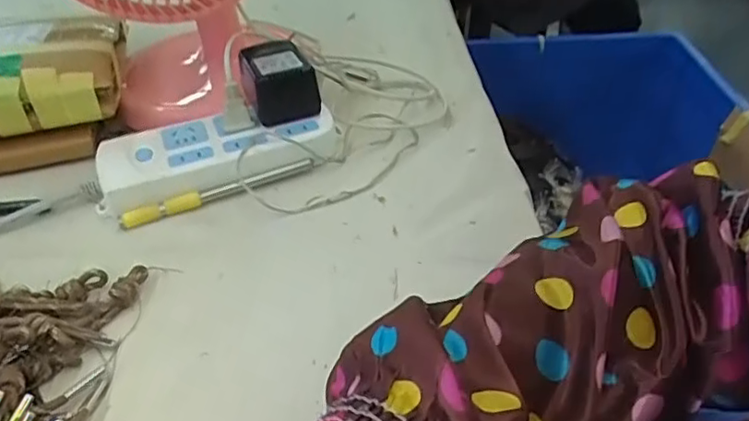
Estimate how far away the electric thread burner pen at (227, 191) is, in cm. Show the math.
Edge pixels: (120, 223), (314, 162)
True size parallel to the image plane ≈ 15.3 cm
Apparent size = √((314 - 120)² + (223 - 162)²) = 203 px
Focal length ≈ 600 px
Depth = focal length · true size / apparent size = 600 · 15.3 / 203 = 45.2 cm
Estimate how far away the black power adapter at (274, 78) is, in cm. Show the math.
Edge pixels: (269, 41), (288, 122)
True size parallel to the image plane ≈ 7.1 cm
Apparent size = √((288 - 269)² + (122 - 41)²) = 83 px
Depth = focal length · true size / apparent size = 600 · 7.1 / 83 = 51.3 cm
